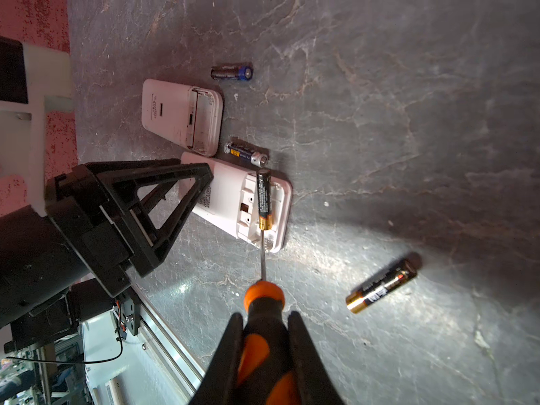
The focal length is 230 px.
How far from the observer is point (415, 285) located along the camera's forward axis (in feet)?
0.41

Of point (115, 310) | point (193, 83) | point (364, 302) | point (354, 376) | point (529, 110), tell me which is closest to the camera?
point (529, 110)

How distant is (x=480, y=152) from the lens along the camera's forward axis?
10.4 centimetres

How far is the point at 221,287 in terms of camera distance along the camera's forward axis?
0.23 metres

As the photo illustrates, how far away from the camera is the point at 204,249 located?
0.24 m

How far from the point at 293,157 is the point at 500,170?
10.4cm

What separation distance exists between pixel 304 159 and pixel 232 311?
0.519 ft

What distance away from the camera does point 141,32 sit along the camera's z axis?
272 millimetres

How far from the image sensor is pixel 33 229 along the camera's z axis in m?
0.13

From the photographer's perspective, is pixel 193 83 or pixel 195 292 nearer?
pixel 193 83

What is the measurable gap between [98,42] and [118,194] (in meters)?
0.39

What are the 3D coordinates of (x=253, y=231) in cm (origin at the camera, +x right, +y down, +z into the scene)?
(-1.3, 2.1, 17.8)

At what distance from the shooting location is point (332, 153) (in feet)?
0.47

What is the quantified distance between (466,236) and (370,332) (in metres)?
0.07

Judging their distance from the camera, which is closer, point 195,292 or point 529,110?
point 529,110

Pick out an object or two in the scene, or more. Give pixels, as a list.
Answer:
- orange-and-black screwdriver (262,298)

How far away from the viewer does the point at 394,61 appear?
0.12 m

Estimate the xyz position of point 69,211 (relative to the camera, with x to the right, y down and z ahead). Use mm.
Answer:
(-110, 4, 120)
